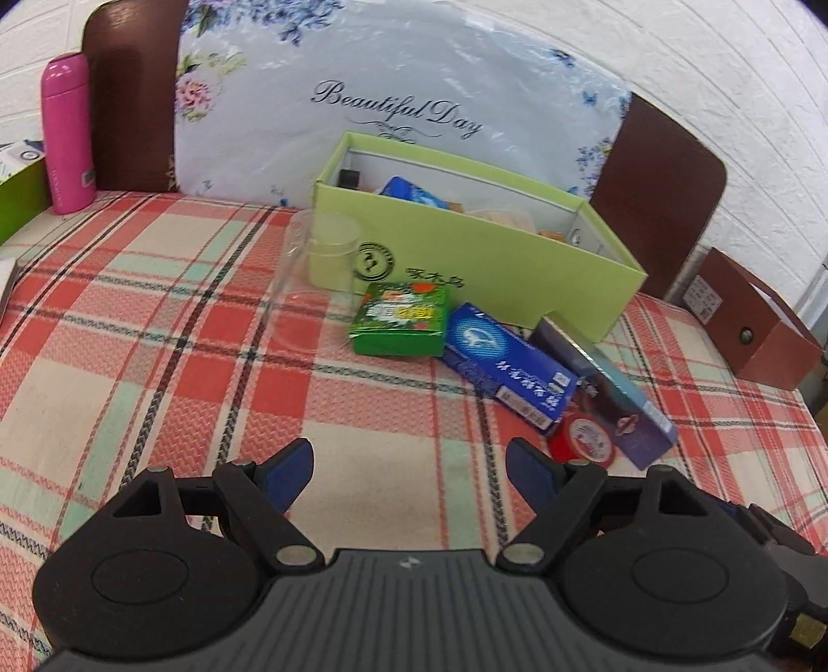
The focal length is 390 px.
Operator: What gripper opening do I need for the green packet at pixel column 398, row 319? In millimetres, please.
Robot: 63 millimetres
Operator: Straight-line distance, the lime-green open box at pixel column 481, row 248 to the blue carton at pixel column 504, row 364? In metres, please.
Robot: 0.085 metres
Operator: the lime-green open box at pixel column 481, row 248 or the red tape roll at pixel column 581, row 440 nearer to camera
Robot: the red tape roll
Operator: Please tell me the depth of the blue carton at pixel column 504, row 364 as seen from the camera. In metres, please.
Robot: 0.260 metres
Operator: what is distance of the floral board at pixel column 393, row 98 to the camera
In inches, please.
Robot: 12.6 inches
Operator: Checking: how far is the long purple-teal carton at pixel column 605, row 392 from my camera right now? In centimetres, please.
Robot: 25.9 centimetres
